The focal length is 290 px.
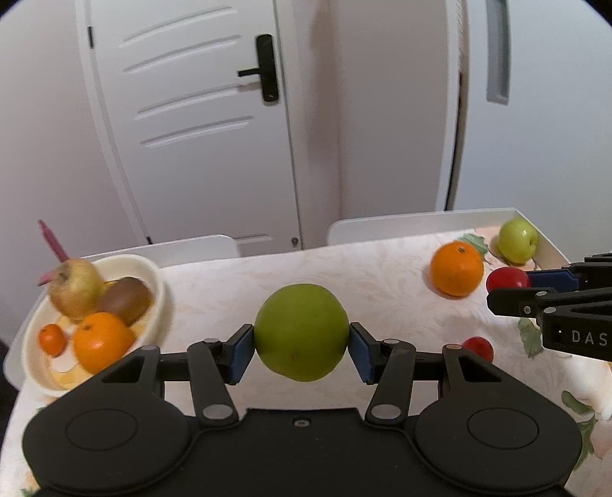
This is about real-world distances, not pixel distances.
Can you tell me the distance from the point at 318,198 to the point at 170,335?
1077 mm

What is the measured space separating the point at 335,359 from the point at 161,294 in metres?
0.193

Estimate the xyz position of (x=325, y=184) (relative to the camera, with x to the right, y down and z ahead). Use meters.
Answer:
(0.097, -0.349, 1.207)

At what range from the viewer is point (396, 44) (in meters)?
0.370

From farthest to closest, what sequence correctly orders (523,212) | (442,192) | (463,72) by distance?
(523,212) → (442,192) → (463,72)

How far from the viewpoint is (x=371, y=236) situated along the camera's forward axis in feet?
1.075

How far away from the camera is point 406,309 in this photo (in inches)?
10.07

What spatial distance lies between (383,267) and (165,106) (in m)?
1.082

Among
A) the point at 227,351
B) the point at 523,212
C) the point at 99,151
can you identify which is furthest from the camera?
the point at 99,151

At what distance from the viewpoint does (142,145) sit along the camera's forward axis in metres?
0.993

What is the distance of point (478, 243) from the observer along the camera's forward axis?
0.318m

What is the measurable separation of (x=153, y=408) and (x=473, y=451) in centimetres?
7.4

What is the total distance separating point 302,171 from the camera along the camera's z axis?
1.156m

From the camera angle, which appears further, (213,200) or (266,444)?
(213,200)

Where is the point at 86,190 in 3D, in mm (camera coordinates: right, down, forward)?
(-862, -297, 867)

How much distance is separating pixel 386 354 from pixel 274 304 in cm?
5.8

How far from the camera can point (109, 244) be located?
103.5 centimetres

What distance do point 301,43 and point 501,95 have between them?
0.833m

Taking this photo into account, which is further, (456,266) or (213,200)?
(213,200)

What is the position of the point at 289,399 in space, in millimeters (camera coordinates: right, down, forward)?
(-10, 101, 198)

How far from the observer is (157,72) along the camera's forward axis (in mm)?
813

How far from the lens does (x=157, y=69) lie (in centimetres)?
80.4

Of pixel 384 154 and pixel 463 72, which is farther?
pixel 384 154
